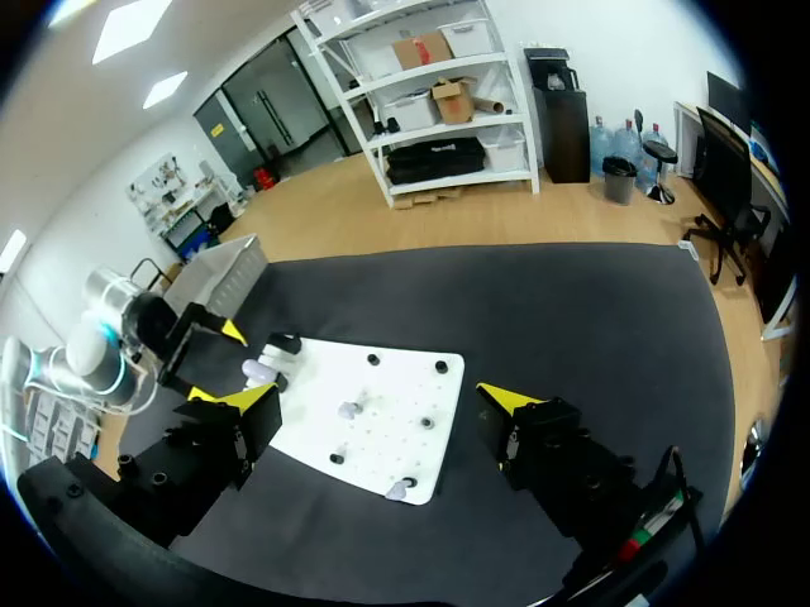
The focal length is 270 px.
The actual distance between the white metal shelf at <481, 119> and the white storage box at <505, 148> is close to 279 millimetres.
